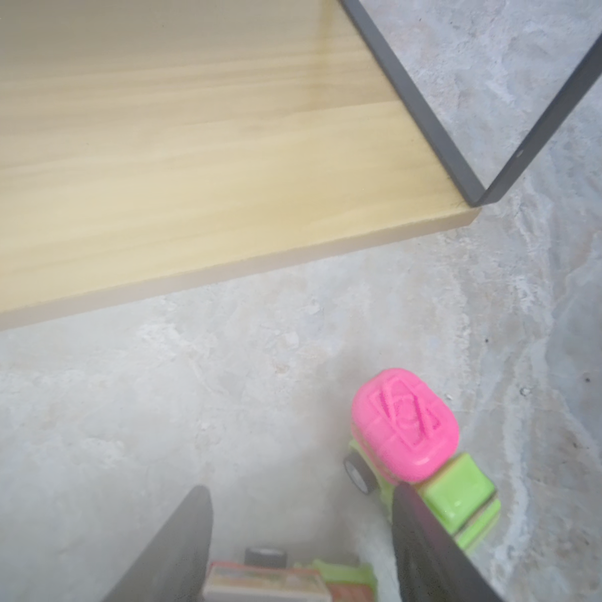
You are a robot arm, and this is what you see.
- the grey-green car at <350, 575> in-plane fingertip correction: right: 0.01 meters; down: 0.02 meters
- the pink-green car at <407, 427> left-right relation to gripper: right
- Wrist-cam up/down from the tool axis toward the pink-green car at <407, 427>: up
